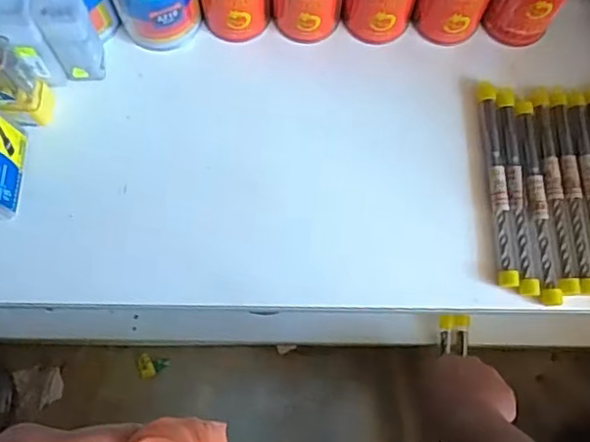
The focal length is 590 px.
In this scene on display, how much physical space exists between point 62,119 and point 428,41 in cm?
30.4

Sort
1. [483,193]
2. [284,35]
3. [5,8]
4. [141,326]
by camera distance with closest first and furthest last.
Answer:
[5,8] < [483,193] < [284,35] < [141,326]

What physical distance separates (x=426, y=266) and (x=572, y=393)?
0.44 m

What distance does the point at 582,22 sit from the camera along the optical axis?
502 mm

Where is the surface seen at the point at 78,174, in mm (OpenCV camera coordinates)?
(-177, -38, 484)

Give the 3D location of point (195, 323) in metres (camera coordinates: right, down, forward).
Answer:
(-0.124, 0.128, 0.736)

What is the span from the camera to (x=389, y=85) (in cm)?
49.2

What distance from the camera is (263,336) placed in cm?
75.2

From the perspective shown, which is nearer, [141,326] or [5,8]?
[5,8]

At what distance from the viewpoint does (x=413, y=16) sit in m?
0.49

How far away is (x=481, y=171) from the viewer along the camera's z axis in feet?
1.49

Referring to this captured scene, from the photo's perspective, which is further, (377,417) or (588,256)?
(377,417)

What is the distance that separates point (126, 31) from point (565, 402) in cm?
67.6

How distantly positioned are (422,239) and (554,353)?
16.76 inches

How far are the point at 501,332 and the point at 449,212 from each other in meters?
0.30

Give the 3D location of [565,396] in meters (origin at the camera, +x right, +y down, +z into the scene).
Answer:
(0.346, 0.224, 0.761)

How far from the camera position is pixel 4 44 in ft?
1.31

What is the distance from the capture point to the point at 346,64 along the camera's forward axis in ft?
1.63

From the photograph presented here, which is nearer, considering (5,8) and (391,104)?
(5,8)

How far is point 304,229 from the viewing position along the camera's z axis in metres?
0.50

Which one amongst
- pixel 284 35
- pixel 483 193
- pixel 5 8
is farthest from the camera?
pixel 284 35

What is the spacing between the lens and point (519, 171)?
0.45 metres

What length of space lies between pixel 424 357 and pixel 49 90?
0.53 m
